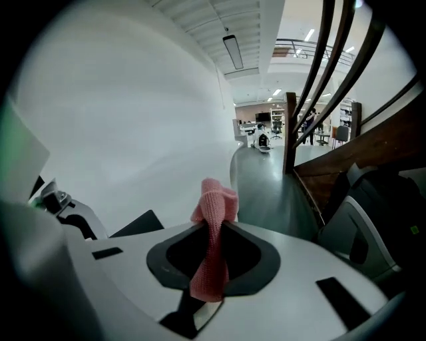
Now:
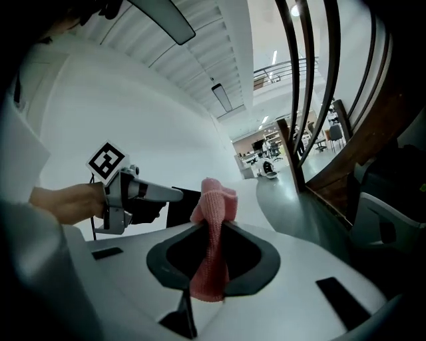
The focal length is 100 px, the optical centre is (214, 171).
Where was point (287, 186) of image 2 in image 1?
[276, 164]
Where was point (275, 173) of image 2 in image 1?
[268, 148]
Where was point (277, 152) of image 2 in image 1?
[278, 130]
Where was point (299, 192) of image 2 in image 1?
[285, 173]
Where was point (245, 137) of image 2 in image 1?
[251, 105]
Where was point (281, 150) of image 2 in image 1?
[283, 129]
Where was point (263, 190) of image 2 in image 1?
[252, 161]
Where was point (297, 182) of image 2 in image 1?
[286, 164]
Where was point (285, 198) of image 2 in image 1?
[269, 175]
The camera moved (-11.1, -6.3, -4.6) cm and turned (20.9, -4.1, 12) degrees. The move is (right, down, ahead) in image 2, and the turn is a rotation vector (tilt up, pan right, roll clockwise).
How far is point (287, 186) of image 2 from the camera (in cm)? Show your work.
In image 1: (276, 164)
Lens distortion: too large to triangulate
Depth ~ 192.3 cm
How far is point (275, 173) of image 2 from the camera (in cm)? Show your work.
In image 1: (268, 148)
Lens distortion: too large to triangulate
Depth ~ 266.9 cm
